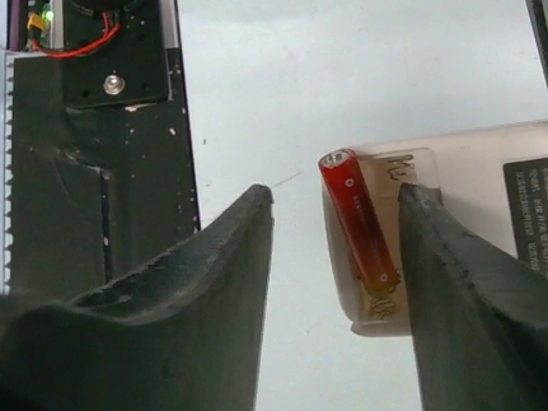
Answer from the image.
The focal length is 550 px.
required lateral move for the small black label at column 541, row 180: right
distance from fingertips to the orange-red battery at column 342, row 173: 1.1cm
